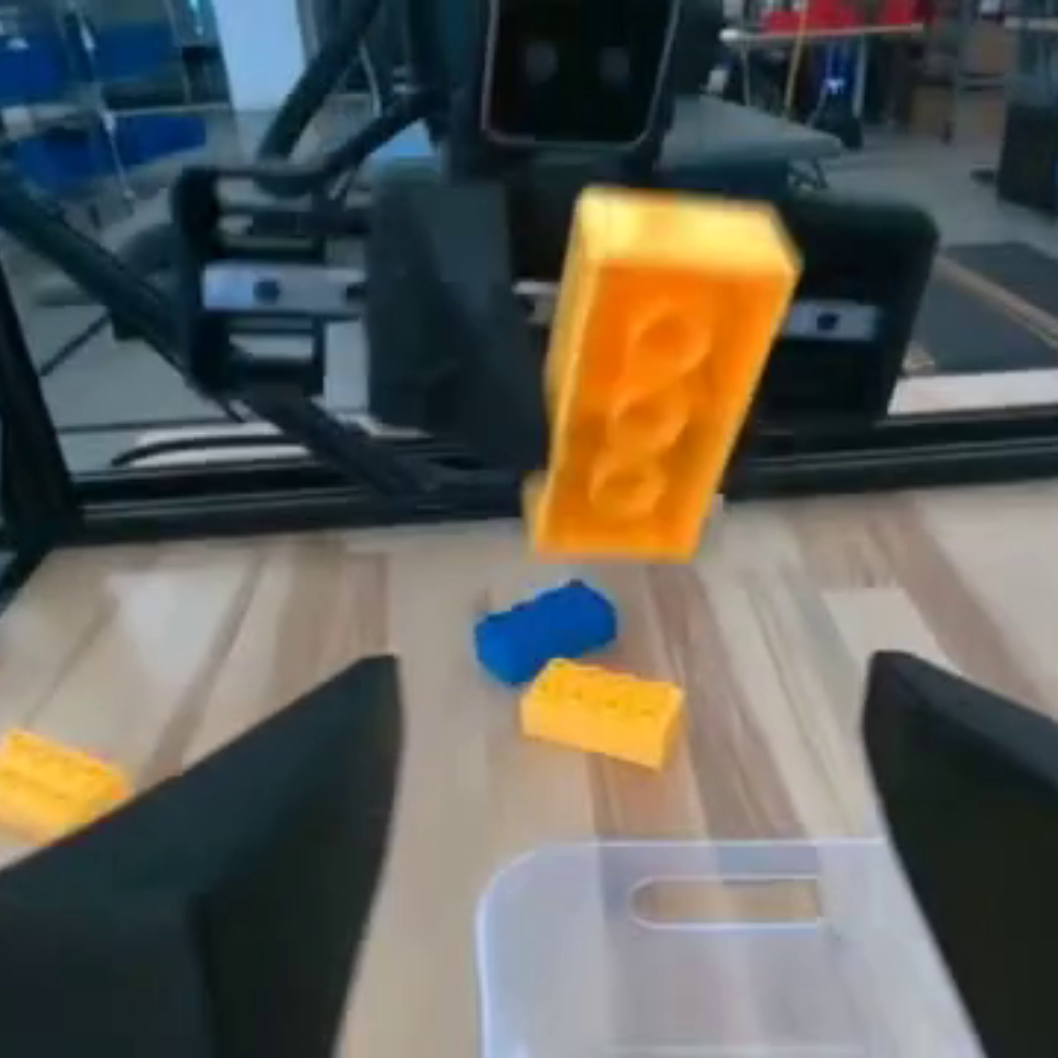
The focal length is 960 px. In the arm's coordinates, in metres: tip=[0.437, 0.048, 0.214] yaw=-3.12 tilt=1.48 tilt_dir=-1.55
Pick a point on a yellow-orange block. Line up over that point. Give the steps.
Yellow-orange block: pixel (656, 371)
Where the gripper would land: below the picture
Gap right in the picture ≈ 0.008 m
Gap up in the picture ≈ 0.059 m
Picture right, in the arm's axes = (cos(yaw), sin(yaw)) = (cos(-3.12), sin(-3.12)) = (-1.000, -0.022)
Picture up, in the arm's axes = (-sin(yaw), cos(yaw)) = (0.022, -1.000)
Move = gap right × picture right + gap up × picture up = 0.008 × (-1.000, -0.022) + 0.059 × (0.022, -1.000) = (-0.007, -0.059) m
Goal = tip + move = (0.437, 0.048) + (-0.007, -0.059) = (0.430, -0.011) m
Distance to move = √((-0.007)² + (-0.059)²) = 0.059 m
Lined up before moving (within 0.02 m)? 0.059 ≥ 0.02, so no
